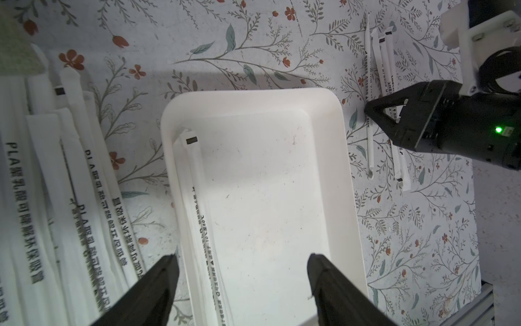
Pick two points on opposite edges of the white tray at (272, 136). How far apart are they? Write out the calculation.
Real span ~ 18.2 cm
Edges: (177, 218), (353, 193)
Apparent span = sqrt((353 - 177)**2 + (218 - 193)**2) = 178 px
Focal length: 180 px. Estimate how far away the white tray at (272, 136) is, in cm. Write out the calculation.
Depth = focal length * real span / apparent span = 180 * 18.2 / 178 = 18.4 cm
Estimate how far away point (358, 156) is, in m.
0.26
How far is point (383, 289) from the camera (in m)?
0.06
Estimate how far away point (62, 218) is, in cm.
12.7
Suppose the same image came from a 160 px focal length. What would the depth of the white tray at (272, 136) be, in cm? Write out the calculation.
Depth = focal length * real span / apparent span = 160 * 18.2 / 178 = 16.4 cm
